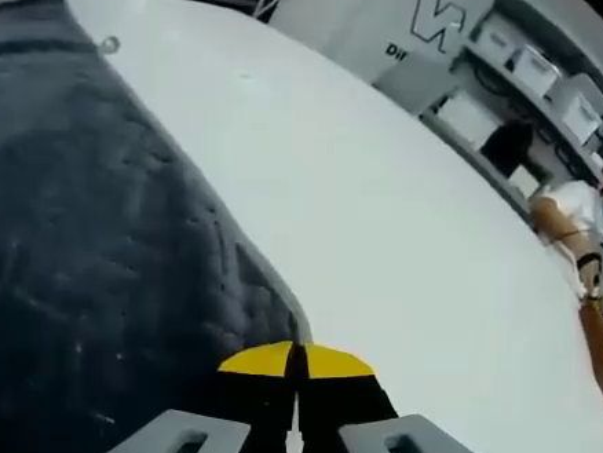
Q1. Compared to point (320, 218), how much farther from the lens is point (505, 269), in centimeters?
A1. 13.2 centimetres.

Q2. Work out which of point (493, 48) and point (212, 426) is closer to the camera.
A2. Point (212, 426).

Q3. Who is nearer to the camera, point (348, 262) or point (189, 39)?
A3. Point (348, 262).

